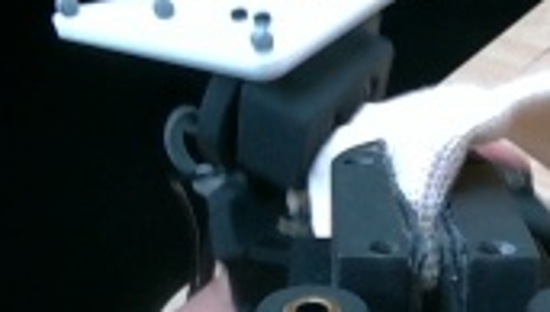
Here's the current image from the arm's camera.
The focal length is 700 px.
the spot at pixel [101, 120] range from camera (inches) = 43
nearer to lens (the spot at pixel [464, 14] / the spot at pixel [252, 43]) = spot at pixel [252, 43]
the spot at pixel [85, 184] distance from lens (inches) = 44
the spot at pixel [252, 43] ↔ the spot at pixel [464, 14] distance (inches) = 43
